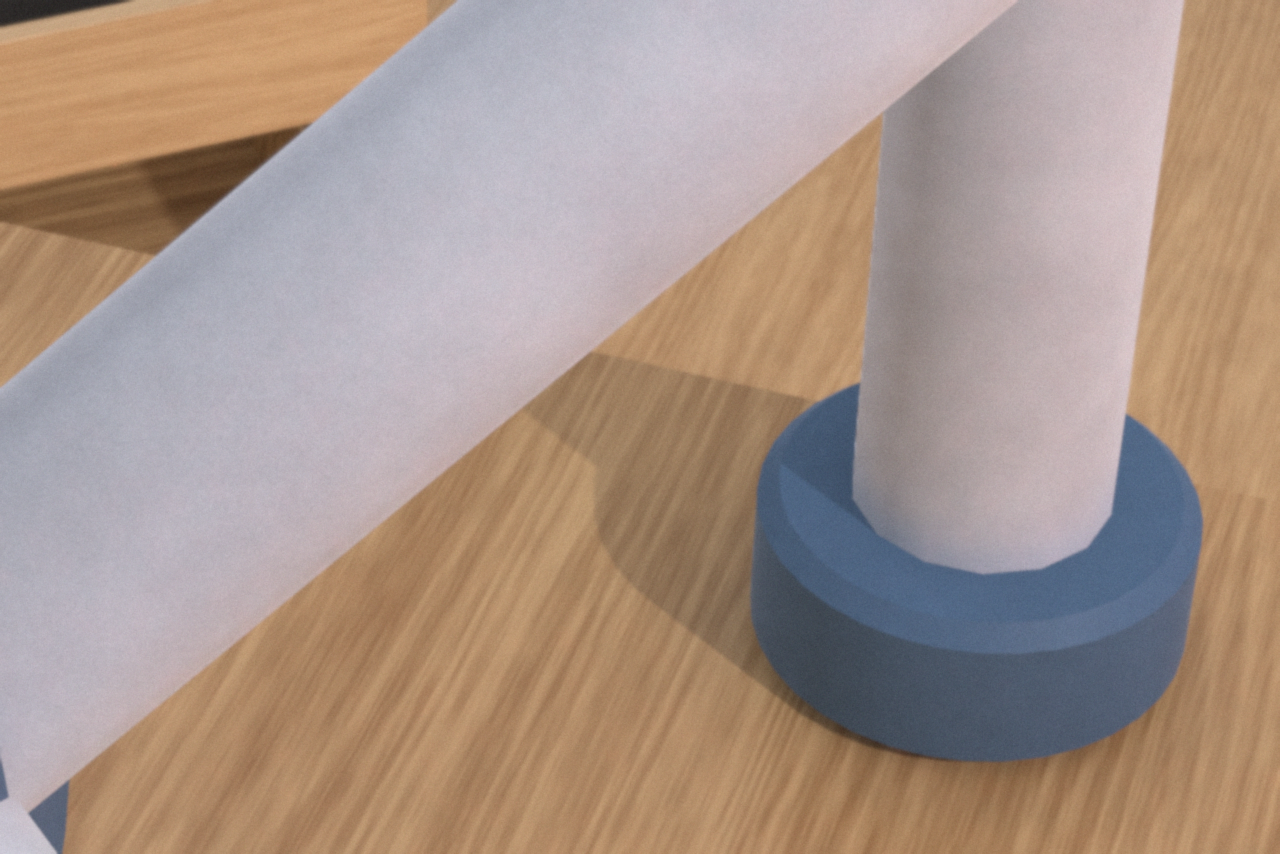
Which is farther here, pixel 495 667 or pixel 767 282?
pixel 767 282

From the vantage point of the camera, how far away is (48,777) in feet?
1.784

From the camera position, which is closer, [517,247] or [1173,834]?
[517,247]

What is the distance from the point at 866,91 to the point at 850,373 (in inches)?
64.08

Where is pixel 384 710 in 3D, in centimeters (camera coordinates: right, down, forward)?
(-4.8, 5.4, 71.7)

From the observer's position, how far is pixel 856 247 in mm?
2237

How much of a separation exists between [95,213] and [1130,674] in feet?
4.225

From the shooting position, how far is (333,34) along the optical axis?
1.674m

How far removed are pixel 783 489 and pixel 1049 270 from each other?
84 mm

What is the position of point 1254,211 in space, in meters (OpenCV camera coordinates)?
(0.370, -0.130, 2.278)

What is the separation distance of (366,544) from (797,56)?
268 millimetres

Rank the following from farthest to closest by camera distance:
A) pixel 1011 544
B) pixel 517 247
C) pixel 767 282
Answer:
pixel 767 282 → pixel 1011 544 → pixel 517 247

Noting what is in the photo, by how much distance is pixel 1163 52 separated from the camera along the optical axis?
0.642 meters

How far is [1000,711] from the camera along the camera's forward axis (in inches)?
27.46

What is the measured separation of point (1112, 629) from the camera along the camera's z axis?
69.4cm

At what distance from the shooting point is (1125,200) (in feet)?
2.150

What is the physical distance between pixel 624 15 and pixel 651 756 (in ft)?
0.765

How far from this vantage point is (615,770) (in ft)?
2.317

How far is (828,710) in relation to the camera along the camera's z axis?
71.2cm

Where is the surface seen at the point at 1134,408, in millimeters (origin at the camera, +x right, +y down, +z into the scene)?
(277, -10, 2125)

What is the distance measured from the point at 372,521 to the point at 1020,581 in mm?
192

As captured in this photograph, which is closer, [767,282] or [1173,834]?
[1173,834]

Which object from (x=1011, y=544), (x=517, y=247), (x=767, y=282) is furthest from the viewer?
(x=767, y=282)
